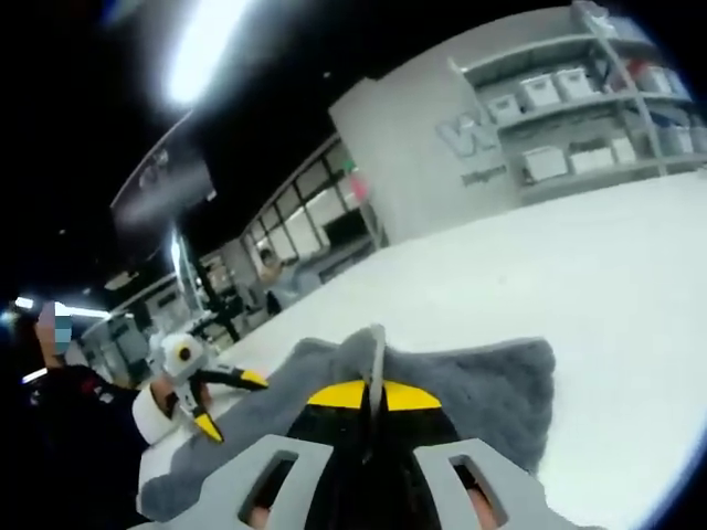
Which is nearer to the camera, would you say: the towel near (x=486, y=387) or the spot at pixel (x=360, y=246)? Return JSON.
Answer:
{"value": "towel near (x=486, y=387)"}
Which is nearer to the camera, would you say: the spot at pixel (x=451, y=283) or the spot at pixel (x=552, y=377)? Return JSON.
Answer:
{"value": "spot at pixel (x=552, y=377)"}
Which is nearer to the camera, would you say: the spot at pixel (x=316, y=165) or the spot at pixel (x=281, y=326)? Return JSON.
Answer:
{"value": "spot at pixel (x=281, y=326)"}
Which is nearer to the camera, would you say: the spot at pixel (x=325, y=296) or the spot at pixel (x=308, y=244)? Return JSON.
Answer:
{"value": "spot at pixel (x=325, y=296)"}
